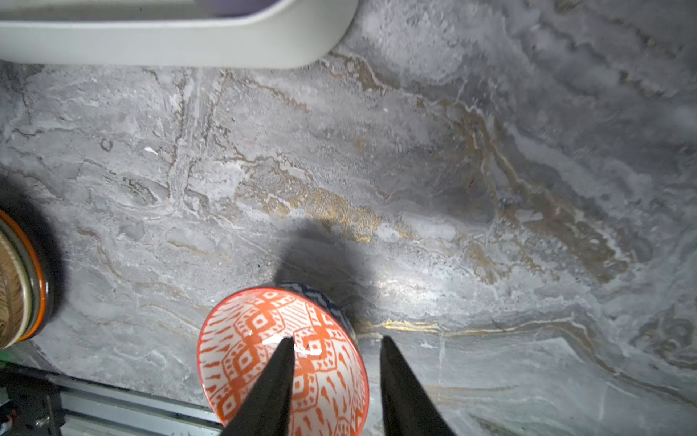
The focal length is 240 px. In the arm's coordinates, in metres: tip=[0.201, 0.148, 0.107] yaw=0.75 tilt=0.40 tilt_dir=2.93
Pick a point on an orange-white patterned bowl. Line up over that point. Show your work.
Orange-white patterned bowl: pixel (260, 315)
Going straight down, the gripper lands at: (364, 262)
Offset right in the image ≈ -0.081 m
Offset up in the image ≈ -0.042 m
Image right, in the arm's axes = (cos(yaw), sin(yaw)) = (cos(0.75), sin(0.75)) = (0.732, 0.682)
Image up, in the arm's axes = (-sin(yaw), cos(yaw)) = (-0.682, 0.732)
Move = offset right * image right + offset up * image up = -0.081 * (0.732, 0.682) + (-0.042) * (-0.682, 0.732) = (-0.031, -0.086) m
Target = tip + move = (0.201, 0.148) + (-0.031, -0.086) = (0.170, 0.062) m
Length of the move = sqrt((-0.031)^2 + (-0.086)^2) = 0.091 m
Already lined up (within 0.02 m)? 0.091 >= 0.02, so no
